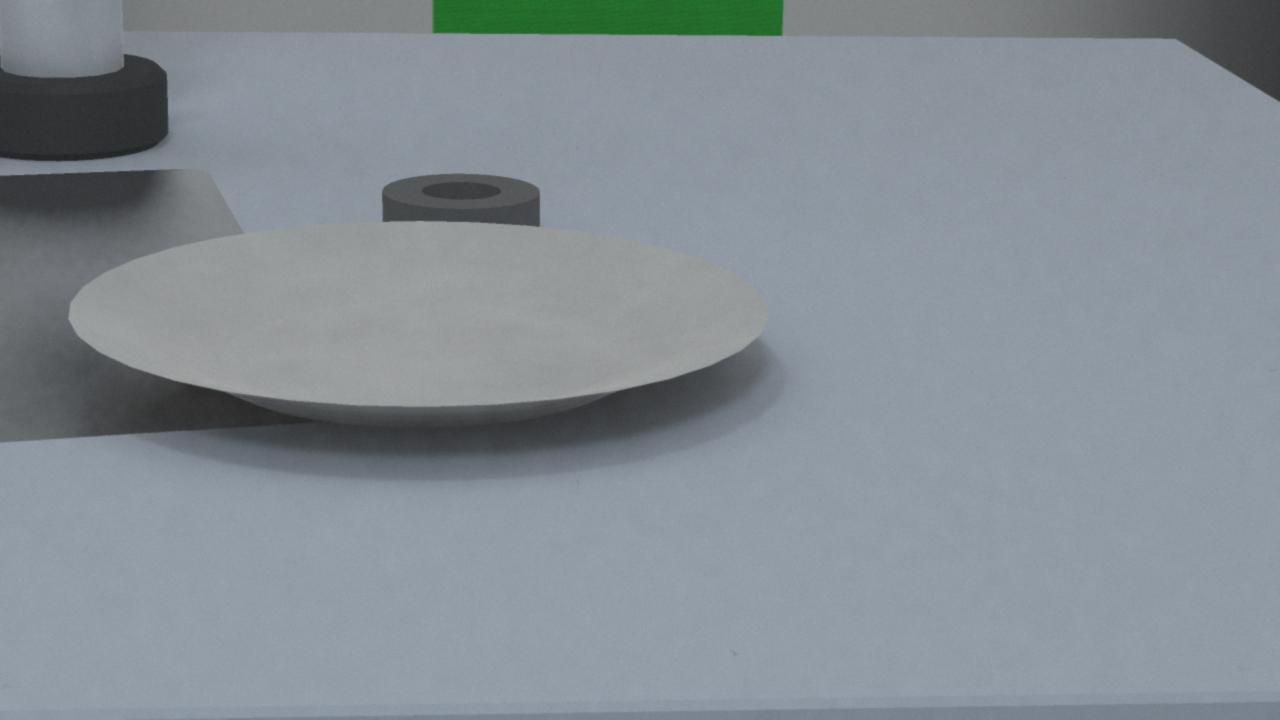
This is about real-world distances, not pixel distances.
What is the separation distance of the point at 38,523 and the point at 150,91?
49.8 cm

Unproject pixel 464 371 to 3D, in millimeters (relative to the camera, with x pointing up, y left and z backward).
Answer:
(-4, 58, -884)

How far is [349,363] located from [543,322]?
84 millimetres

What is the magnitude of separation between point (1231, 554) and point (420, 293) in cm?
34.3

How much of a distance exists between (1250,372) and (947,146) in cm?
37.5

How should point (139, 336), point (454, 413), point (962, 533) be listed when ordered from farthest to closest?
point (139, 336), point (454, 413), point (962, 533)

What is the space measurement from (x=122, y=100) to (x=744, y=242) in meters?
0.308

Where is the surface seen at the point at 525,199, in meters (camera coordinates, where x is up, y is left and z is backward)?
(0.064, 0.046, -1.062)

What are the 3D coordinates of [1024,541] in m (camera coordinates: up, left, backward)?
(-0.051, -0.108, -0.752)

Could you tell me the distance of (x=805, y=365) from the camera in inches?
36.01

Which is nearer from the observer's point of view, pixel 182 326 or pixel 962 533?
pixel 962 533

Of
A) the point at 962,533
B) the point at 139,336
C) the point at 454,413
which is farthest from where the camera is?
the point at 139,336

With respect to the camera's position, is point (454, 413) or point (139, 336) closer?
point (454, 413)

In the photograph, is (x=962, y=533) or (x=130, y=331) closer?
(x=962, y=533)

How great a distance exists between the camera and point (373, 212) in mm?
1117

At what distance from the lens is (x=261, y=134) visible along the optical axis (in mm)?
1265

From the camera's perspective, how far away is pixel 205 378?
2.785 ft

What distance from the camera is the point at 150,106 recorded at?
1.216 meters

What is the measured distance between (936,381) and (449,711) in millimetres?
312

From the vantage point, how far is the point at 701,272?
952 mm

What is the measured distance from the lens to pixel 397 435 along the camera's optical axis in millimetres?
831

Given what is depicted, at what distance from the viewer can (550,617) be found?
69.0 centimetres

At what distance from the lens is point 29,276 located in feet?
3.296
